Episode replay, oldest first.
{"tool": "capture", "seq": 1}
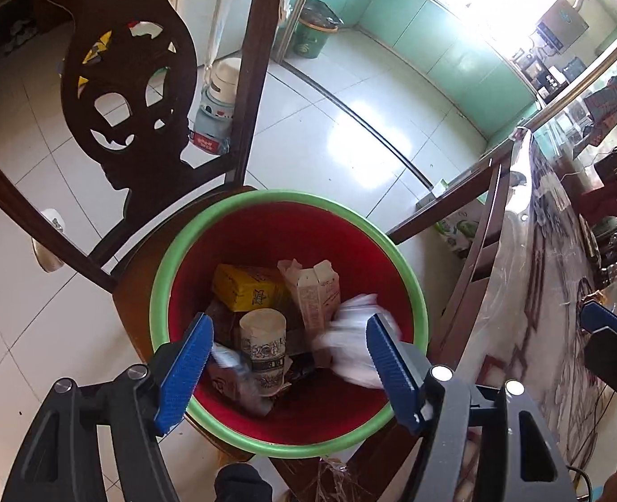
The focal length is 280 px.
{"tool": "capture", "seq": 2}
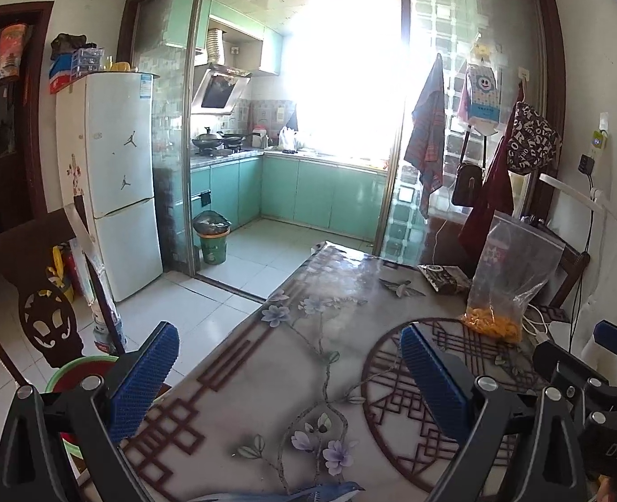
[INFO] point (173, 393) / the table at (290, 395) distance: 0.176 meters
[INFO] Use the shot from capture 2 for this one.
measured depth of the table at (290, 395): 0.368 meters
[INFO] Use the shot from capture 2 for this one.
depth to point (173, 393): 0.335 meters
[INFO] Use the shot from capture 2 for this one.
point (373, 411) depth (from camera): 0.354 meters
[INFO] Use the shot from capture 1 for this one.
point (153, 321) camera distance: 0.170 meters
